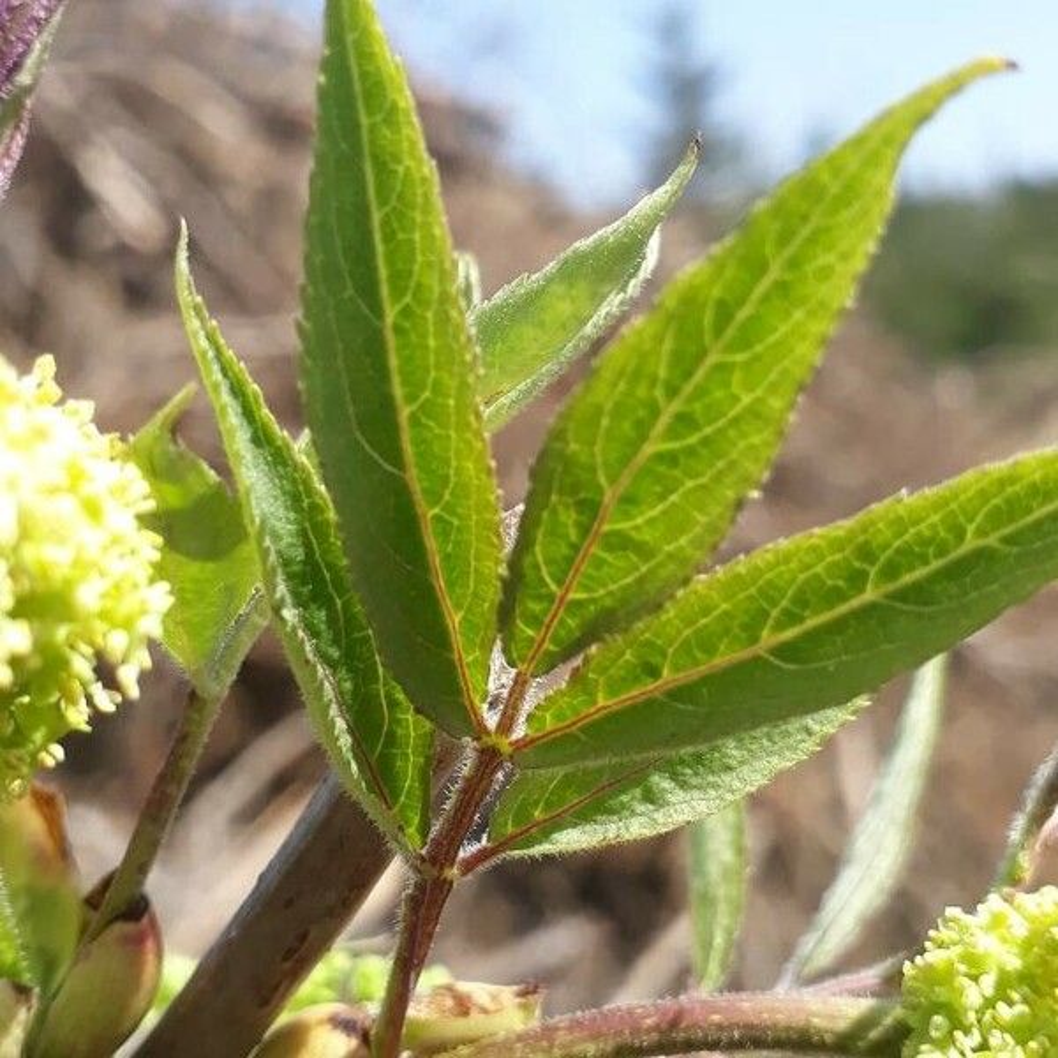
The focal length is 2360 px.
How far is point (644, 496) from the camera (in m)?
0.142
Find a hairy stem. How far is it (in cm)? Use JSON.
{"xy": [157, 812], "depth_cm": 18.2}
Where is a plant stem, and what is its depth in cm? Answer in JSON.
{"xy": [275, 931], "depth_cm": 17.8}
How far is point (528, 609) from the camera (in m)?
0.149
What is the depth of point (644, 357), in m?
0.136
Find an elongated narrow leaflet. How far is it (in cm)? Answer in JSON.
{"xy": [697, 399], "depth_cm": 13.8}
